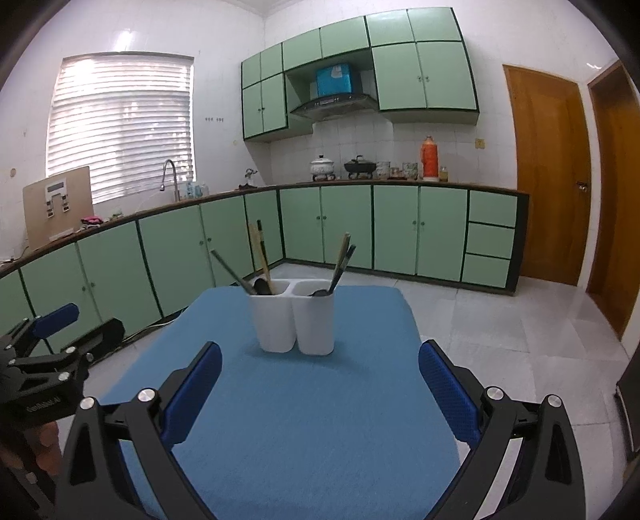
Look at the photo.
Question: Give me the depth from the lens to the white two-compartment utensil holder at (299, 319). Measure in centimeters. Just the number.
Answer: 40.7

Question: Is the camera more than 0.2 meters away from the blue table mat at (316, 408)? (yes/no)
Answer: Yes

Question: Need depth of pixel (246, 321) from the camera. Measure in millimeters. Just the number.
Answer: 551

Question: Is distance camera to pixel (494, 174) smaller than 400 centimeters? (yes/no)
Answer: Yes

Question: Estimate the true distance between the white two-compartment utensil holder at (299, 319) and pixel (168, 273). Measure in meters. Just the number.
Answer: 1.423

